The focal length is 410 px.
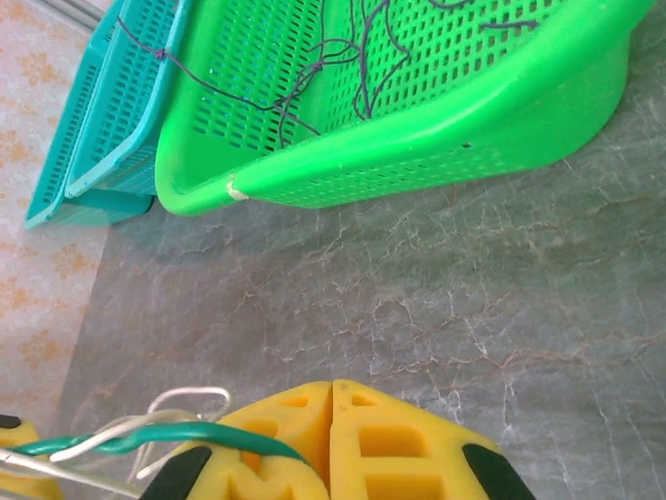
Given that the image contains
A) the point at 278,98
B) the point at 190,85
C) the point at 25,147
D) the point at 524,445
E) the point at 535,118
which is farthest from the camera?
the point at 25,147

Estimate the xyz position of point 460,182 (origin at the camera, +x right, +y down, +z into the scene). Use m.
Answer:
(0.063, -0.033, 0.208)

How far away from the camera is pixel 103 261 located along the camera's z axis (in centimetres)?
62.3

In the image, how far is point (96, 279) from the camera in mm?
624

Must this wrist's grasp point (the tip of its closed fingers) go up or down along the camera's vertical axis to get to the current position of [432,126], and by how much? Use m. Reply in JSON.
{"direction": "up", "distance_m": 0.065}

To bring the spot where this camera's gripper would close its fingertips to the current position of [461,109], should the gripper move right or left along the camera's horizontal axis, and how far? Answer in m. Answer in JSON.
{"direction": "right", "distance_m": 0.029}

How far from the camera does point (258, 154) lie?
0.282 metres

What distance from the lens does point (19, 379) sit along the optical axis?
1.959 feet

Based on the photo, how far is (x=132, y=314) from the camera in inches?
18.84

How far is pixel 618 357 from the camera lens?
0.464 ft

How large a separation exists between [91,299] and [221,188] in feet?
1.842

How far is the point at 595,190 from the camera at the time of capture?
0.531 ft

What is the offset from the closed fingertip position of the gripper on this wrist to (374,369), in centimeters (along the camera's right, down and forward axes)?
(1.9, 2.9, 12.0)

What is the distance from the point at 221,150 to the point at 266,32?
10.3cm

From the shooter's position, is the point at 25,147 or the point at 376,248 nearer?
the point at 376,248

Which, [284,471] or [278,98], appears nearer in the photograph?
[284,471]

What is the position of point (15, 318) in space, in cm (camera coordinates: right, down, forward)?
(-48.0, 10.7, 60.0)

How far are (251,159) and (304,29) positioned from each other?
122 mm

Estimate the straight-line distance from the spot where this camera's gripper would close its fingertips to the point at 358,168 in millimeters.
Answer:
68

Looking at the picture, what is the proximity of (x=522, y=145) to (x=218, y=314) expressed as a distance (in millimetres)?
273

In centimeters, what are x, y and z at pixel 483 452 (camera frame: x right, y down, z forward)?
(2.2, 3.1, 6.2)

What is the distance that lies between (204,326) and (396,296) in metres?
0.203

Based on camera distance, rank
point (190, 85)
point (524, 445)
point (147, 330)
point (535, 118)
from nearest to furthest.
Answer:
1. point (535, 118)
2. point (524, 445)
3. point (190, 85)
4. point (147, 330)

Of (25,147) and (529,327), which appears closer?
(529,327)

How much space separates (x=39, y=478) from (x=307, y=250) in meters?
0.185

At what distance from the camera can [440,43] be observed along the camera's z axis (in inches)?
9.29

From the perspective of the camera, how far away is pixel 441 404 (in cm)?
18.2
